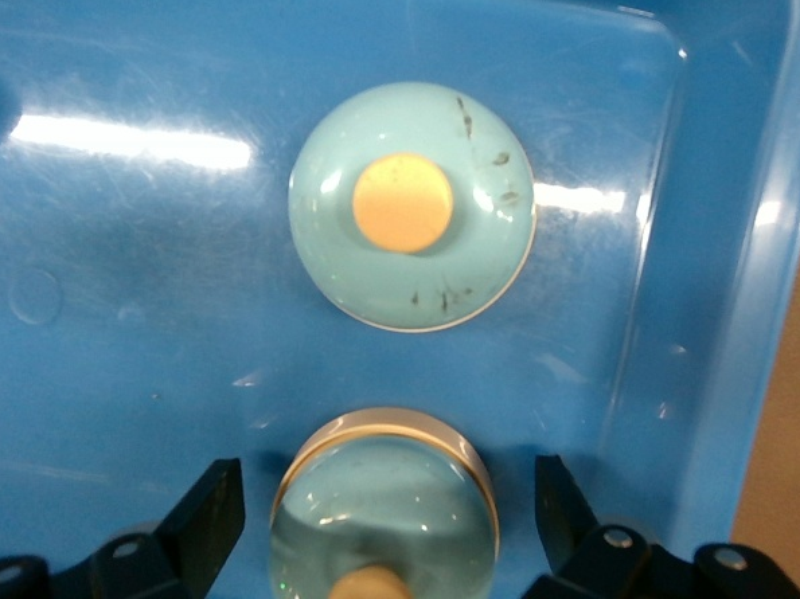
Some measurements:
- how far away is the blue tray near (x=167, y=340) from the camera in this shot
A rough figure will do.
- 15 centimeters
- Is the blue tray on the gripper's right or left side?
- Left
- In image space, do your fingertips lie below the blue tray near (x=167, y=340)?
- Yes
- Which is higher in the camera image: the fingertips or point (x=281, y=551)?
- The fingertips
